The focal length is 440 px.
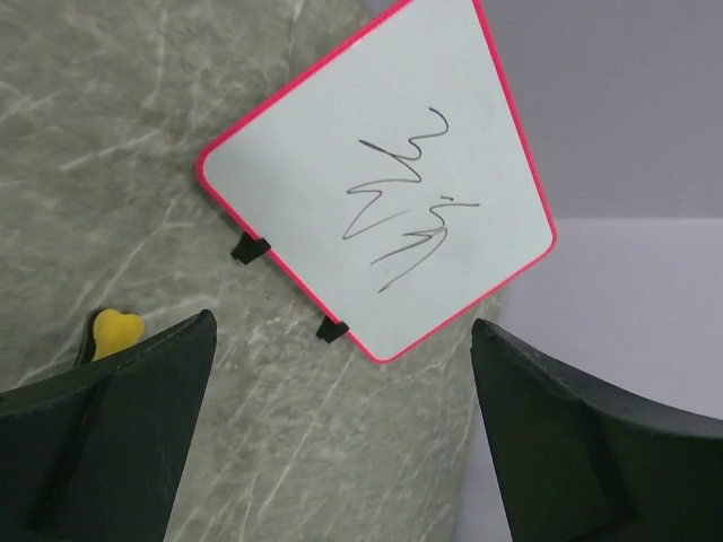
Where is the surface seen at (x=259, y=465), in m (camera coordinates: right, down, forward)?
(-0.108, 0.207, 0.474)

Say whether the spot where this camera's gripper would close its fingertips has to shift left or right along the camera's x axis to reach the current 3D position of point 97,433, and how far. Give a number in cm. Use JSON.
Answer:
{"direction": "left", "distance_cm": 4.4}

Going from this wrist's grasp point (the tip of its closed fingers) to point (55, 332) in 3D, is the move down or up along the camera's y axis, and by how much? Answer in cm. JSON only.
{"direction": "down", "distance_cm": 2.6}

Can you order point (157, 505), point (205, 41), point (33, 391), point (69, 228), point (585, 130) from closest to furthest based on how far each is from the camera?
1. point (33, 391)
2. point (157, 505)
3. point (69, 228)
4. point (205, 41)
5. point (585, 130)

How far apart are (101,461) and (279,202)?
1.110 feet

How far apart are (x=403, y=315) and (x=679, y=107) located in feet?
1.438

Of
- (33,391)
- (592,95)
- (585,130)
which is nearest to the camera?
(33,391)

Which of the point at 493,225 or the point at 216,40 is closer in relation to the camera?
the point at 216,40

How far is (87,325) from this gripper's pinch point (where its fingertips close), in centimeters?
27.7

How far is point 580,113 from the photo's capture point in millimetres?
618

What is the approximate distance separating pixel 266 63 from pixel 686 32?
43.3cm

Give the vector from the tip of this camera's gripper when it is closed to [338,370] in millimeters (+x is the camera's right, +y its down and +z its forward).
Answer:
(-21, 104, 407)

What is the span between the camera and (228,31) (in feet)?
1.338

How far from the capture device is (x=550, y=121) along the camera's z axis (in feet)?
2.141

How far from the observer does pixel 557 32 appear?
49.7 centimetres

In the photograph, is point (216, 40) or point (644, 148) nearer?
point (216, 40)

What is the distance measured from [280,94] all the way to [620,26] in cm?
37.9

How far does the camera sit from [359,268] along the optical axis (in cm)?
47.6

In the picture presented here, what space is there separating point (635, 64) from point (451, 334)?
46.4cm

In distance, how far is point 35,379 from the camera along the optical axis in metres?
0.315

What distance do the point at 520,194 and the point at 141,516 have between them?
47.4 centimetres

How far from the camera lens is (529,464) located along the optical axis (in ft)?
0.314

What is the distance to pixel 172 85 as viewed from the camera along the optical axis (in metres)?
0.372

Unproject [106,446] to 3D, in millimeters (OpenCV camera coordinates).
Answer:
(-50, 34, 86)

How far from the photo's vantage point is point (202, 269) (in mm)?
407

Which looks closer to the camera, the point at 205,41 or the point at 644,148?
the point at 205,41

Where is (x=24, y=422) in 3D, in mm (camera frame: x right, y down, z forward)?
(-50, 22, 65)
